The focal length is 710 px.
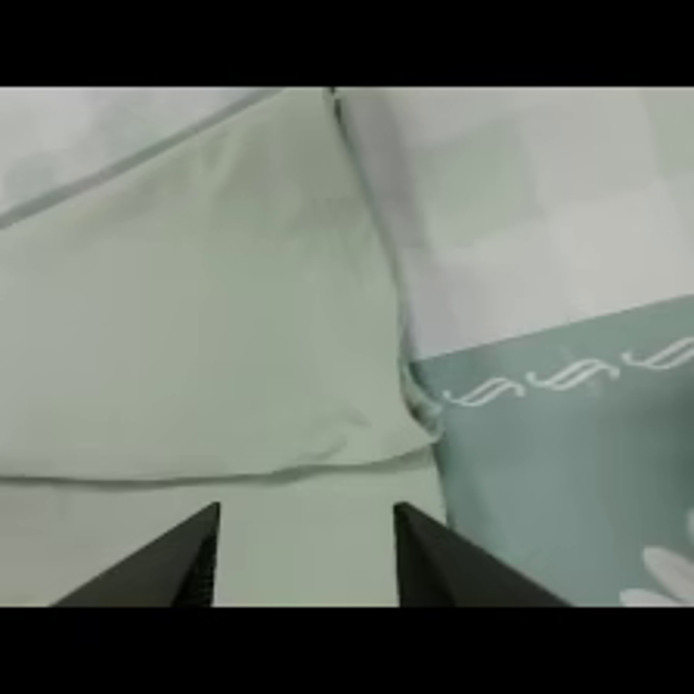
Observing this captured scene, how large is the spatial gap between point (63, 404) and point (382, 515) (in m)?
0.21

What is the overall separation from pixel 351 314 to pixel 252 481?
107 millimetres

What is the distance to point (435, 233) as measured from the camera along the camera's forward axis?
0.938ft

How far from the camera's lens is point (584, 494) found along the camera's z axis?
274mm

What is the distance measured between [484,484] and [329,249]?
4.75 inches

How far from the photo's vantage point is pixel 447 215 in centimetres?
28.2

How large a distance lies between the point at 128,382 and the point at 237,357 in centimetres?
7.8

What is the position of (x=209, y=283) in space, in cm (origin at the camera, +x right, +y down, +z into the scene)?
(-4.5, -5.0, 35.0)

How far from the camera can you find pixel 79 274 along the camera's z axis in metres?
0.39

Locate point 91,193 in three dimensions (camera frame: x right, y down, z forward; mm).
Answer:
(-111, -101, 374)

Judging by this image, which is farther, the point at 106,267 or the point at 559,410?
the point at 106,267

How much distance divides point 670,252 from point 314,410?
16.1cm

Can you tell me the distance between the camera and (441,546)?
0.16 m

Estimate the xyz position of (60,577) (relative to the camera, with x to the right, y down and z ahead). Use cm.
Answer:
(-15.2, 12.1, 44.8)

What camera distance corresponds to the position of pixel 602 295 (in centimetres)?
25.8

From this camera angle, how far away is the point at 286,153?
12.25 inches

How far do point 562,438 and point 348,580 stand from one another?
127 mm

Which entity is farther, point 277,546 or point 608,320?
point 277,546

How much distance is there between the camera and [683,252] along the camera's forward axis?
242 millimetres

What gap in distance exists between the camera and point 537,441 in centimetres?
28.0
